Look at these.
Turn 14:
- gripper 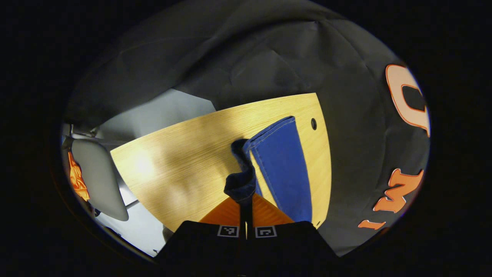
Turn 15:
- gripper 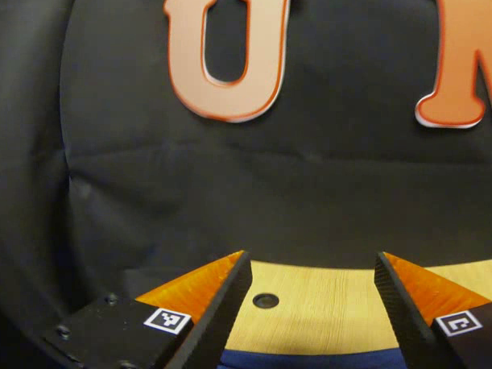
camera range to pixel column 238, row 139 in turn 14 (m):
0.267
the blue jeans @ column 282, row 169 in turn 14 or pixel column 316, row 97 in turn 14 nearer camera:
blue jeans @ column 282, row 169 in turn 14
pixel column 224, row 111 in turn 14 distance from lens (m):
0.252
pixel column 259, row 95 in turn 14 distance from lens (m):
0.771
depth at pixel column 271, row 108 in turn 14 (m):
0.324
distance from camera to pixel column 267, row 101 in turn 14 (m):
0.318
